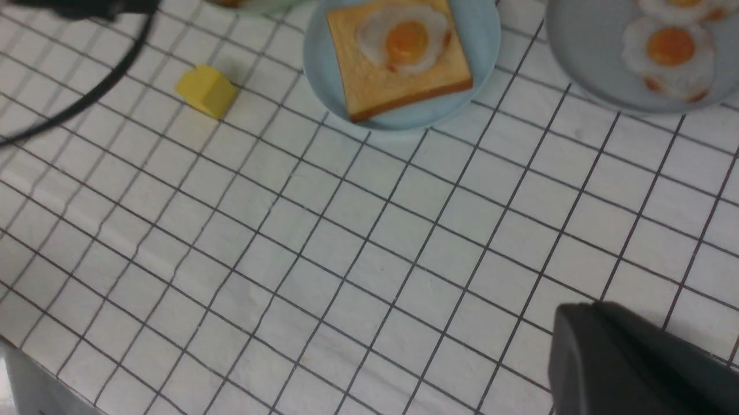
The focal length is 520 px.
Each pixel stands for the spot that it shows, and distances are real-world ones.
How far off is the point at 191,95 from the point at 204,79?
20 mm

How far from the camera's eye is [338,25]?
20.70 inches

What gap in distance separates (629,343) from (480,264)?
0.354 meters

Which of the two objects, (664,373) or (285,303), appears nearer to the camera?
(664,373)

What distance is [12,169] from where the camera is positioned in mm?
570

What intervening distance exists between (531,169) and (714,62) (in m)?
0.185

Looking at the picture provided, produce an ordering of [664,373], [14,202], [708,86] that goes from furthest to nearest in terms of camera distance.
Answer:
[14,202]
[708,86]
[664,373]

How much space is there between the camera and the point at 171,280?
490 mm

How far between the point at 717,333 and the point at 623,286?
72 mm

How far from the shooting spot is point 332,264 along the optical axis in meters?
0.467

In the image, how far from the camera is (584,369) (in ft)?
0.290

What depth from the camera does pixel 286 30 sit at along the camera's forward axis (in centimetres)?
56.4

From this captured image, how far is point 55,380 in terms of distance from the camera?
483mm

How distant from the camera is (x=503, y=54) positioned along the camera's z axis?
50.8 centimetres

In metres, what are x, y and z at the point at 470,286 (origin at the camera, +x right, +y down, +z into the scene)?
(0.076, 0.059, 0.439)

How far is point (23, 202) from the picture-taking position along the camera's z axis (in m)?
0.552

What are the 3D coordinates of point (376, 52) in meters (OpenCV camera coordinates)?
(-0.004, -0.158, 0.502)

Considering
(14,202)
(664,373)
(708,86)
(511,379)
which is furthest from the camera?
(14,202)

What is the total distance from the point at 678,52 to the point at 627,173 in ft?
0.400

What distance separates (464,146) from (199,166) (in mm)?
264

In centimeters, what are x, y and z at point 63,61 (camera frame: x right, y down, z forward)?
(-36.7, -18.1, 60.9)

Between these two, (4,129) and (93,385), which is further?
(4,129)

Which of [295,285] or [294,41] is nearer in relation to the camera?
[295,285]
